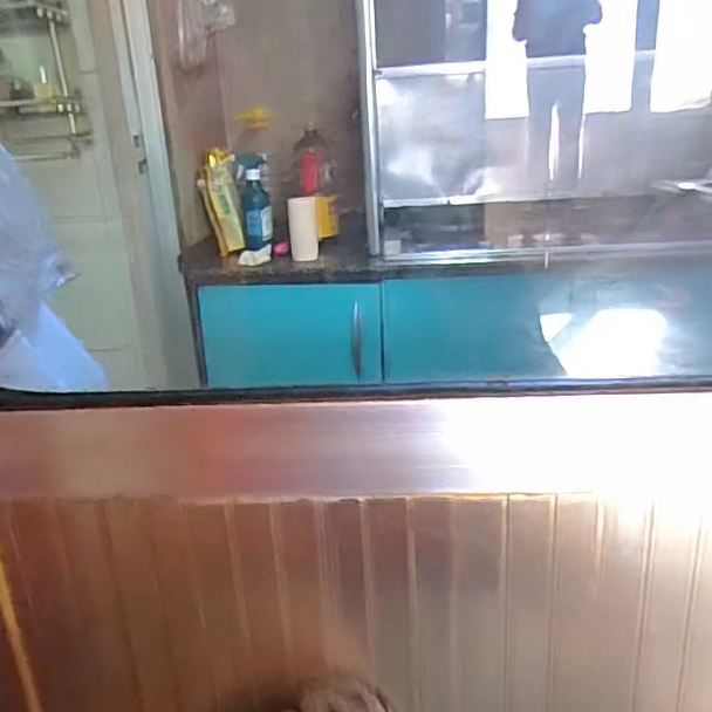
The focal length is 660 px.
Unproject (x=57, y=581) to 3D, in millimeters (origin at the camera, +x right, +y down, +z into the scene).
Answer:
(-201, 152, 444)

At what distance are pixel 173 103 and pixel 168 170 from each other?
0.476 ft

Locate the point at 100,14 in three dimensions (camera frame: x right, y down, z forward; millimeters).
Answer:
(-508, -677, 1308)

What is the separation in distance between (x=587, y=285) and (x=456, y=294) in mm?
275

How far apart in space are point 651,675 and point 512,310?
3.392ft

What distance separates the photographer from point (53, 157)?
69.02 inches

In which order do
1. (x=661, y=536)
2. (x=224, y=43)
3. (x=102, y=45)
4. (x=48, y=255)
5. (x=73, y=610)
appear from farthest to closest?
(x=224, y=43) > (x=102, y=45) > (x=48, y=255) > (x=73, y=610) > (x=661, y=536)

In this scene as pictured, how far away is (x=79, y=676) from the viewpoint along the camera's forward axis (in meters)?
0.467

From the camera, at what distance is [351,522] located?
0.415 metres

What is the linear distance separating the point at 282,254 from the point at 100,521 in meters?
1.187

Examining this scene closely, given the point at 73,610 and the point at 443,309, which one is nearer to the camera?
the point at 73,610

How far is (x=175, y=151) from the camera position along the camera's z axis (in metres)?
1.393

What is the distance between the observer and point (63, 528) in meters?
0.429

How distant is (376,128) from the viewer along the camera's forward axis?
1.710 m

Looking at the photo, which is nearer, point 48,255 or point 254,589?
point 254,589

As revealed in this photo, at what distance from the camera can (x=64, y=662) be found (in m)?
0.464

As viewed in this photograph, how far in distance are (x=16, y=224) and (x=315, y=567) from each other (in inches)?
15.39

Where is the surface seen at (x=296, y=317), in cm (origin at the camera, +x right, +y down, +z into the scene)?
(-13.0, -8.3, 144.5)

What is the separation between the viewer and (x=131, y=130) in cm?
133.8

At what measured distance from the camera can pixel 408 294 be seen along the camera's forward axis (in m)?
1.422

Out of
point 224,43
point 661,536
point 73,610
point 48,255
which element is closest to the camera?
point 661,536

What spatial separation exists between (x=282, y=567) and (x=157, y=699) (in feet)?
0.477

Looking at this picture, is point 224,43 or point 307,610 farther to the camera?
point 224,43
